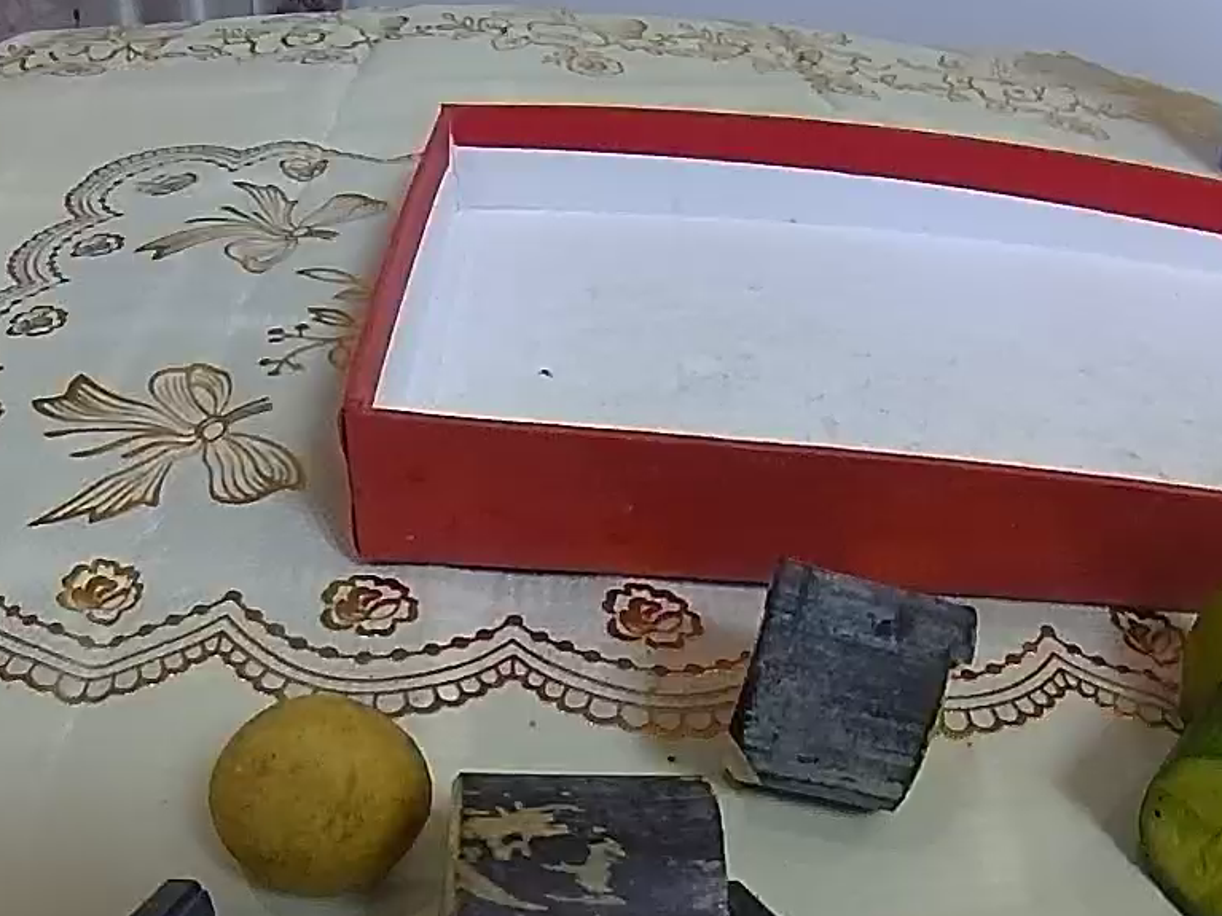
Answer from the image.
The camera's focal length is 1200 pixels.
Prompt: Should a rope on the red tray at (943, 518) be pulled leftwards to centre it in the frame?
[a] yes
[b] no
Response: [a] yes

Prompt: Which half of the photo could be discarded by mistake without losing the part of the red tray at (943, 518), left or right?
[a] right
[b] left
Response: [b] left

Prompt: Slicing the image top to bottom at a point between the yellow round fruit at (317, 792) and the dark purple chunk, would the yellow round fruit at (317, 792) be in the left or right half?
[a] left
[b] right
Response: [a] left

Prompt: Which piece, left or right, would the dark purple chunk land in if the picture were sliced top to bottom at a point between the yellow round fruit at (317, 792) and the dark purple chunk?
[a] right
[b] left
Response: [a] right

